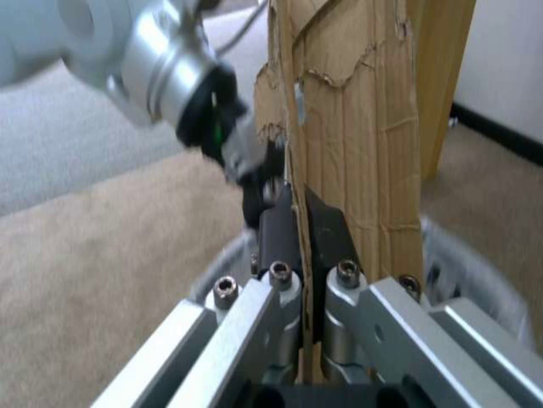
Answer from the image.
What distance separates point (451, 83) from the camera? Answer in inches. 31.4in
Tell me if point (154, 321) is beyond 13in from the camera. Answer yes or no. yes
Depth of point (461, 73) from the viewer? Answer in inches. 39.4in
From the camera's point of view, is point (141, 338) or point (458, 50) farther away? point (458, 50)
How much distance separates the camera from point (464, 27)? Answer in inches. 28.5in
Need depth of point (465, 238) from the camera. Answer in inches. 30.0in
